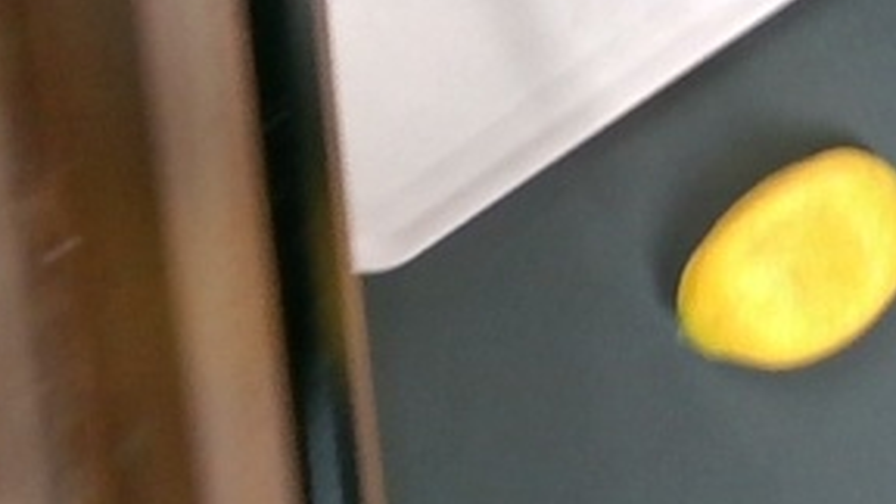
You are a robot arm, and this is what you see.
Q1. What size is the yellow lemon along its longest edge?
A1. Approximately 8.4 centimeters.

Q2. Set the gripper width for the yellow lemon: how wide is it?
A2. Close to 5.7 centimeters.

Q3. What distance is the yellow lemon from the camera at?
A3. Somewhere near 38.1 centimeters.

